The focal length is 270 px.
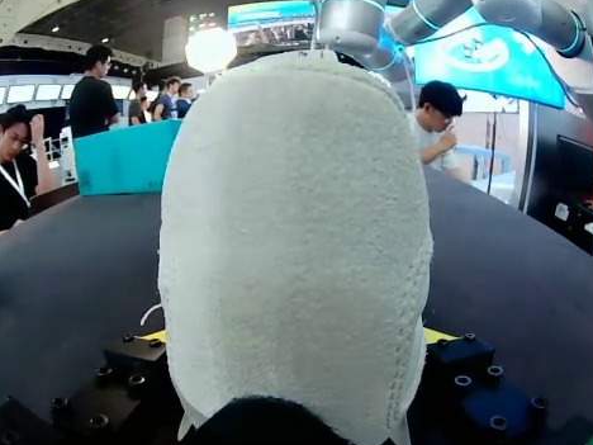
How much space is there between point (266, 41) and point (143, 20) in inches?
124.92

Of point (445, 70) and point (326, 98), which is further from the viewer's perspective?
point (445, 70)

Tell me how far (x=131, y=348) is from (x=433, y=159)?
1470 mm

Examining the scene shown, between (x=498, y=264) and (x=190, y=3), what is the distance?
7.074 meters

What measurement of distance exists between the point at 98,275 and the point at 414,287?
0.252m

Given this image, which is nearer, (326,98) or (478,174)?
(326,98)

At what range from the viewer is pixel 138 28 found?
437.7 centimetres

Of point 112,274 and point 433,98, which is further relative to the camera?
point 433,98

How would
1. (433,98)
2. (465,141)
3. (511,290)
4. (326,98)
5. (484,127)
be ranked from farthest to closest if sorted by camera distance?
(465,141), (484,127), (433,98), (511,290), (326,98)

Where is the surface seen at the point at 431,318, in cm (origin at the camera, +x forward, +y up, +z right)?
(15.2, -6.3, 8.8)

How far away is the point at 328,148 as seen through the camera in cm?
5.0

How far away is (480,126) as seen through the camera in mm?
2910

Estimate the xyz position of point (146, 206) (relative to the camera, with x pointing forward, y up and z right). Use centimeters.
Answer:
(39.4, 2.7, -24.8)

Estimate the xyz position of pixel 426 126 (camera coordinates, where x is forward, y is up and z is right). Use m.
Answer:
(1.210, 0.499, 0.670)

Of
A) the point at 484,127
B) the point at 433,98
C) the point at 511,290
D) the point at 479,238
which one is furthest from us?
the point at 484,127

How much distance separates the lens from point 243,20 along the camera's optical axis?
504.0cm

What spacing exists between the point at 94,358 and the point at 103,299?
0.065 meters

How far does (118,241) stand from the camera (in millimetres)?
265

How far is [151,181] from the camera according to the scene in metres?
0.471

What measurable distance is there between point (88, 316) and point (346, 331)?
192 millimetres

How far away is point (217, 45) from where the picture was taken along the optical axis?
400.6 centimetres

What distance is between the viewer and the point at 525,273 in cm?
18.6

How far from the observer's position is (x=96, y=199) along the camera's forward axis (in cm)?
44.6
